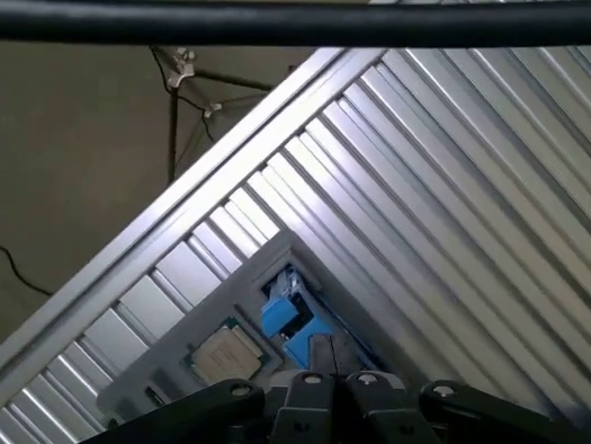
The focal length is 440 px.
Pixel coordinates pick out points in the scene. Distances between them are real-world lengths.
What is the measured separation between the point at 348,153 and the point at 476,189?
0.346ft

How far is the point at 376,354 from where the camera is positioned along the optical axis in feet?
1.131

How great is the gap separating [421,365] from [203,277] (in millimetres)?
187

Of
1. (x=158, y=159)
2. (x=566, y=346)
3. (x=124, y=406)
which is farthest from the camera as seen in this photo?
(x=158, y=159)

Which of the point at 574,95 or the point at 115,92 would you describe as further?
the point at 115,92

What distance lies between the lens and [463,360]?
0.352m

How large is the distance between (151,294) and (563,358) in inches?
13.18

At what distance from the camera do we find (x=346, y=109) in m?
0.348

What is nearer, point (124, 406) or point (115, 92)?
point (124, 406)

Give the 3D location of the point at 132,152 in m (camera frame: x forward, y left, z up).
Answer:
(1.172, 0.431, 0.183)

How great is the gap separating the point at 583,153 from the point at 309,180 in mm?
219

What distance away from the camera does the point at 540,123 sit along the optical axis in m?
0.347

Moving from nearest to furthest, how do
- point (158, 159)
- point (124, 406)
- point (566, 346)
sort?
point (124, 406) < point (566, 346) < point (158, 159)

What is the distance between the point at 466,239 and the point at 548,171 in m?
0.084

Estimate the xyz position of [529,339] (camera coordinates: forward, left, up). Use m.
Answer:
(0.353, -0.189, -0.095)

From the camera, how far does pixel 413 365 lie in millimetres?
350

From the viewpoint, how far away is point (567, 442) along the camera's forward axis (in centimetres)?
8.4

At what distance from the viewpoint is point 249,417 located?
10.1 cm

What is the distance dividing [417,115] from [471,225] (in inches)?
3.81

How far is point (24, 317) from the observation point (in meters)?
1.183

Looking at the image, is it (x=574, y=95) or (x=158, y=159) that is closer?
(x=574, y=95)

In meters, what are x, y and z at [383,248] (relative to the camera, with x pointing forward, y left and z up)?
(0.348, -0.069, -0.021)

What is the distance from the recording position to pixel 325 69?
1.138ft
